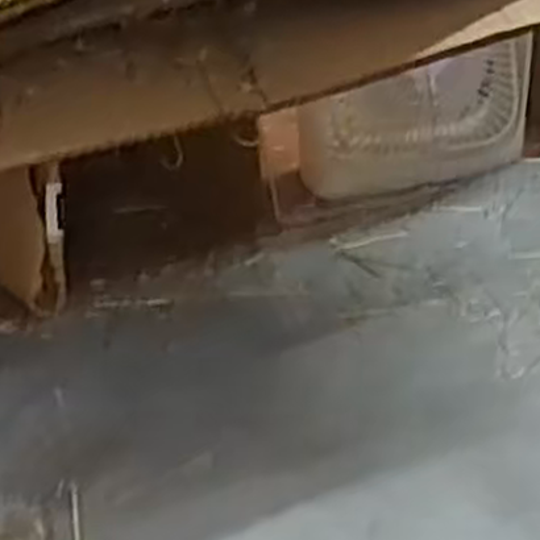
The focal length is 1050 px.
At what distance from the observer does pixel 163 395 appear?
651mm

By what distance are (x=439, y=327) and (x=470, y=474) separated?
0.464ft

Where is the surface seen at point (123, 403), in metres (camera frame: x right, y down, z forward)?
(-0.088, 0.081, 0.648)

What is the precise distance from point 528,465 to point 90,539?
0.805 ft

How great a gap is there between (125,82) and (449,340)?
26.3 cm

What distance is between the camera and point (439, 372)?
0.652 m

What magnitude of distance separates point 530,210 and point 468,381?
23.1 cm

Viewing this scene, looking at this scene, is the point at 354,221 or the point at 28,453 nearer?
the point at 28,453

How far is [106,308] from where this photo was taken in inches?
28.74

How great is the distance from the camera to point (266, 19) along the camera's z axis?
583 mm

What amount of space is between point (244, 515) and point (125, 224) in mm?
326

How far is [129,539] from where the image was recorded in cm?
55.0

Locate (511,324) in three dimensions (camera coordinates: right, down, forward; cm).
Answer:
(16.3, 3.6, 70.0)

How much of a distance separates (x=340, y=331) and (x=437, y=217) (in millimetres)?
167

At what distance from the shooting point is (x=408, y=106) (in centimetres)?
86.9

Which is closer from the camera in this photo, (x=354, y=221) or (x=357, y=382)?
(x=357, y=382)

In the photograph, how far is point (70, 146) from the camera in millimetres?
518

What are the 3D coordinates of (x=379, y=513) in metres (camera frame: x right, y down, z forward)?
(0.058, 0.130, 0.555)

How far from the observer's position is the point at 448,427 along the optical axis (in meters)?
0.608

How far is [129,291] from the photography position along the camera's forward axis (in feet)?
2.453
